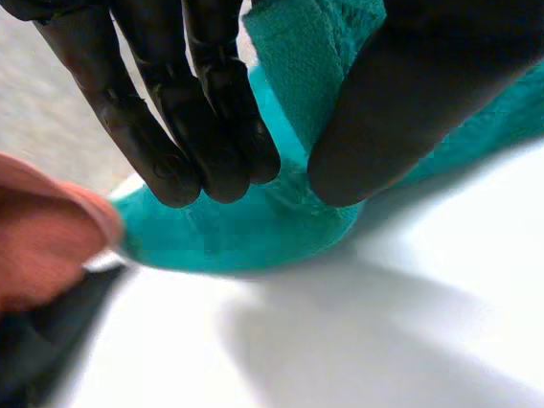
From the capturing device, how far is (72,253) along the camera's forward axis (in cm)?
23.3

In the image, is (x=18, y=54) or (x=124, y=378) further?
(x=18, y=54)

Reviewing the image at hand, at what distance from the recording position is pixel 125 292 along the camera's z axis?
270mm

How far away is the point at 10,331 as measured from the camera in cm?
20.7

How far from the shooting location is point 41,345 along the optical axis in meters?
0.217

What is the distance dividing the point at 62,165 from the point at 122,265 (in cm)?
32.9

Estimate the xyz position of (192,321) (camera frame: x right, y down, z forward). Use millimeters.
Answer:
(-46, 67, 214)

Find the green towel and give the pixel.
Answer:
[305, 60]

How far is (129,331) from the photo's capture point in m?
0.233

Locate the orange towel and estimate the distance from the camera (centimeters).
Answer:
(16, 241), 20.5 centimeters

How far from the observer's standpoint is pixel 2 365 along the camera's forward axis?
0.642ft

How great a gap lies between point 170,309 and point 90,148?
1.405ft

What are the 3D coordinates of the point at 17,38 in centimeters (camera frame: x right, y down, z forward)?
(-34.7, -22.6, 50.5)

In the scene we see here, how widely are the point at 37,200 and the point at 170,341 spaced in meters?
0.113

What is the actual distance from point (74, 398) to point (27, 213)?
0.110 m

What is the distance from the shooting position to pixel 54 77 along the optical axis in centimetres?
53.3

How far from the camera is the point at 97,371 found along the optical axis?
0.219 m

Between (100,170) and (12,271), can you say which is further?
(100,170)

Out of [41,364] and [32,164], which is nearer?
[41,364]
